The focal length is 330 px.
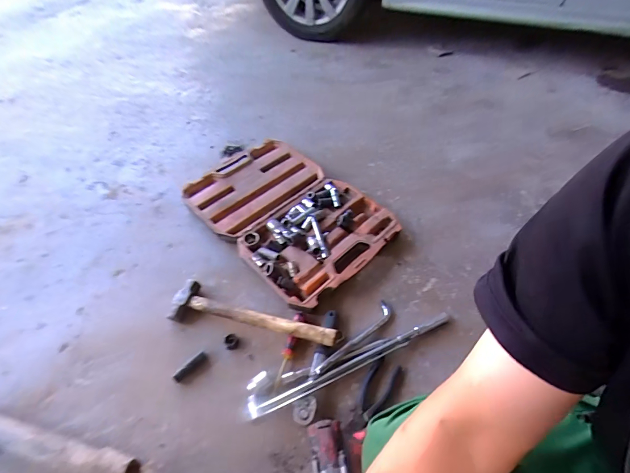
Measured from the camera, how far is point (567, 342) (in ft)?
0.716

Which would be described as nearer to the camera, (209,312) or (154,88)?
(209,312)

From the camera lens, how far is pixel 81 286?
82.9 centimetres

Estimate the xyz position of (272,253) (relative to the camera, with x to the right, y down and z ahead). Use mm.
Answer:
(-108, 42, 833)

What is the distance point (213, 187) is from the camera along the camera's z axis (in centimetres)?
99.8

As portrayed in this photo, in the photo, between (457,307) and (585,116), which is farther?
(585,116)

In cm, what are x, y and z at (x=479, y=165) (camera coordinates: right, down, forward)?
(57.2, -24.6, 113.7)

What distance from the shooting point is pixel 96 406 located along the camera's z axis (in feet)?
2.176

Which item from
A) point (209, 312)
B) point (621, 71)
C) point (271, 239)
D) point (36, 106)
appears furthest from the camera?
point (621, 71)

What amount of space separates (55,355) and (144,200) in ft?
1.552

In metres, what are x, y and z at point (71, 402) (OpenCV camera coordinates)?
(-0.496, 0.338, 0.669)

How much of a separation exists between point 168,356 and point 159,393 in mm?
74

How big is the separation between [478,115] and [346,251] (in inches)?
37.06

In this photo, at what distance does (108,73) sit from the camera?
145.5 cm

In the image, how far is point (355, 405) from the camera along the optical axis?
658 mm

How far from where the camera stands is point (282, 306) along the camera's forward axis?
80.1 cm

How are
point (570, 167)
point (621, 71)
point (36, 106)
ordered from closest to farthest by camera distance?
point (570, 167), point (36, 106), point (621, 71)

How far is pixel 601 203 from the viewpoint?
189 mm

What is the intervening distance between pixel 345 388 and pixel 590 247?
0.590 metres

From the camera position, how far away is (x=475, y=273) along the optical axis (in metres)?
0.858

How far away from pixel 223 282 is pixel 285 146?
0.513m

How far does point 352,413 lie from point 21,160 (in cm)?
133.0
